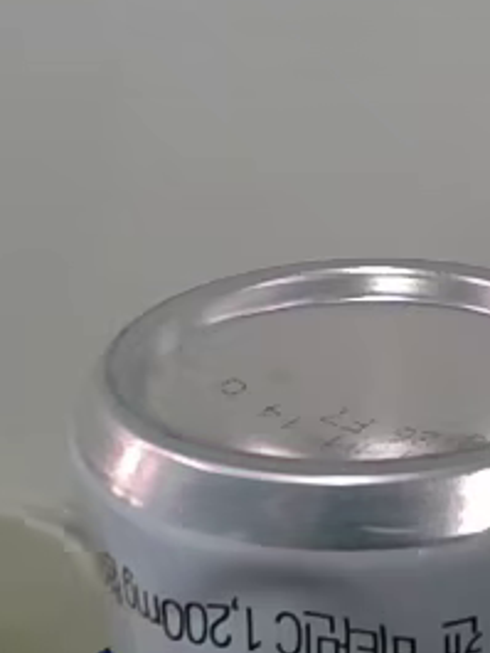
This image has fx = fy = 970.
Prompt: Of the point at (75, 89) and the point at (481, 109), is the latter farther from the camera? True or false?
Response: False

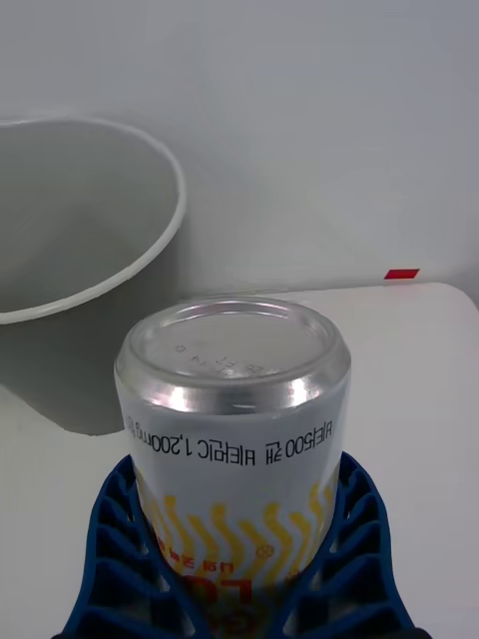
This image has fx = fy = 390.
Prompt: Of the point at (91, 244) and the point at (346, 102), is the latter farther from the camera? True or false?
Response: False

